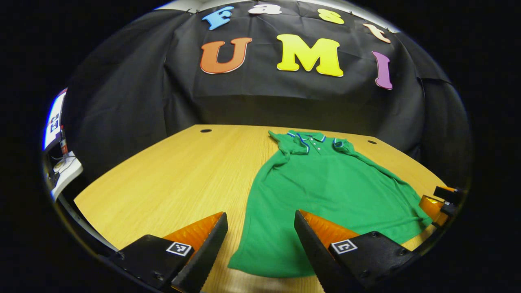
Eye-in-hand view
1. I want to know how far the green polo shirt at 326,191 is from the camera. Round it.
About 21 cm
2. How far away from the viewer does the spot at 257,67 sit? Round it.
About 53 cm
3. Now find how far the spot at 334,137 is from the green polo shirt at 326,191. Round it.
About 43 cm
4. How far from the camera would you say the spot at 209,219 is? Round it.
About 11 cm
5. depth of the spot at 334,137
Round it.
About 55 cm
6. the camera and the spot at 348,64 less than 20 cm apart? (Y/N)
N
